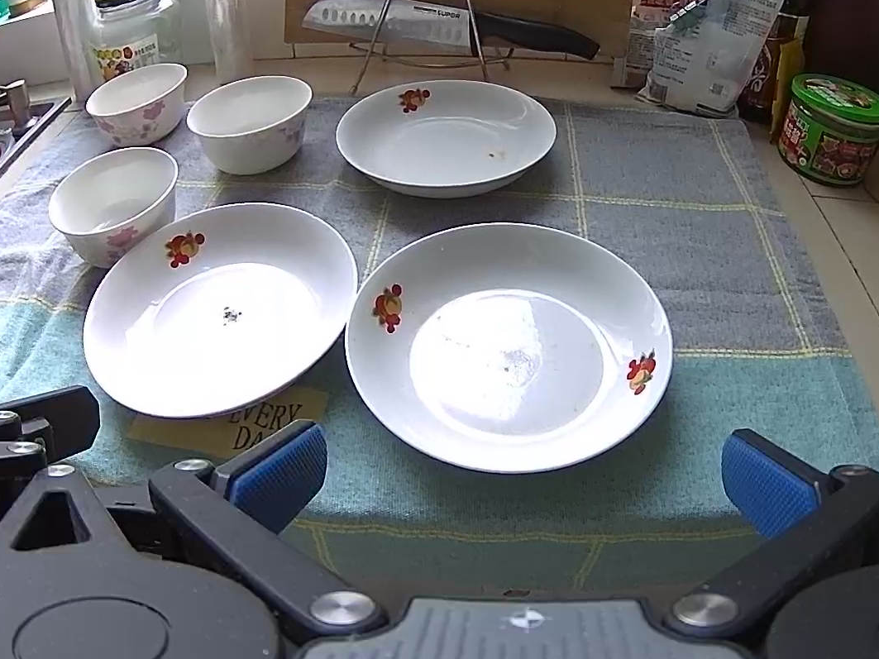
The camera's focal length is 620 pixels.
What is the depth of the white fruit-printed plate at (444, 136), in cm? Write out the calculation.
Real size ≈ 18.4 cm
Edges: (336, 138), (555, 138)
Size in the image = 555 − 336 = 219 px
Depth = focal length × real size ÷ size in the image = 620 × 18.4 ÷ 219 = 52.1 cm
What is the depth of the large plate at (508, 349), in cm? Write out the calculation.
Real size ≈ 18.1 cm
Edges: (346, 348), (671, 348)
Size in the image = 671 − 346 = 325 px
Depth = focal length × real size ÷ size in the image = 620 × 18.1 ÷ 325 = 34.5 cm
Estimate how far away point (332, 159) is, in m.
0.518
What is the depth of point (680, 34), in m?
0.568
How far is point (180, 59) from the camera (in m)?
0.623
